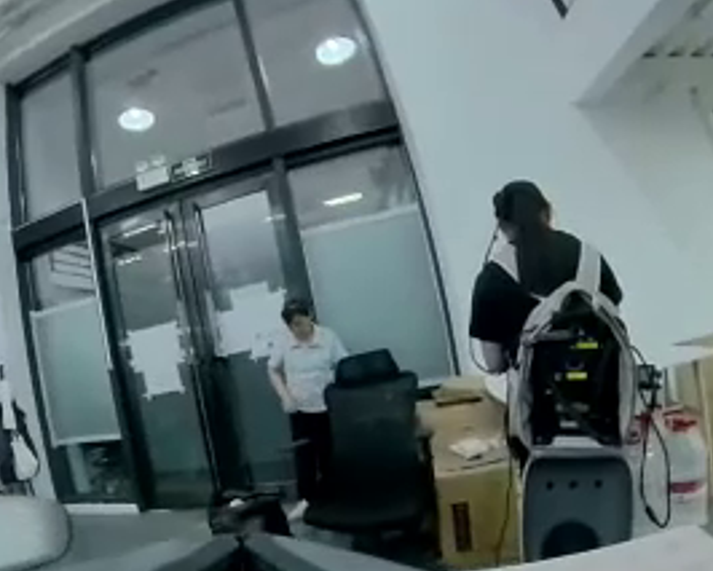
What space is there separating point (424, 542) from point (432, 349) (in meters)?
1.201

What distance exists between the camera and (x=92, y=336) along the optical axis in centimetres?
267.4

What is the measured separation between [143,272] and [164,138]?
1071 mm

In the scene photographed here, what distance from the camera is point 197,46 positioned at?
2.890 m

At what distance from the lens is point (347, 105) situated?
275.9 centimetres

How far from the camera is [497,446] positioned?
6.014 feet

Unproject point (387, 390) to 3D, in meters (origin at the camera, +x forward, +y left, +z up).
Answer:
(1.846, -0.152, -0.478)

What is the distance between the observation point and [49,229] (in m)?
2.709

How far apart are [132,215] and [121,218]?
98 millimetres

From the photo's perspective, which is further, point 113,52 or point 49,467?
point 113,52

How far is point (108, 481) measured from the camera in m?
2.591

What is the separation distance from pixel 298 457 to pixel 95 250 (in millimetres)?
2251

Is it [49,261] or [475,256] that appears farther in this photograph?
[49,261]

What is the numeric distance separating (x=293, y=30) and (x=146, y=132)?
138.5cm

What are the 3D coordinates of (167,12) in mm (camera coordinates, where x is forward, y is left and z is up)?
(2914, 1467, 2411)

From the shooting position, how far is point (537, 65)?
8.015ft

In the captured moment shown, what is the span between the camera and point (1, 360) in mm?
2385

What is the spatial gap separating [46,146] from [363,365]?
3.414 m

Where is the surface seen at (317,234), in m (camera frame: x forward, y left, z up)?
(2.707, 0.253, 0.343)

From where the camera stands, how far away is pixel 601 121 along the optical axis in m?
2.396
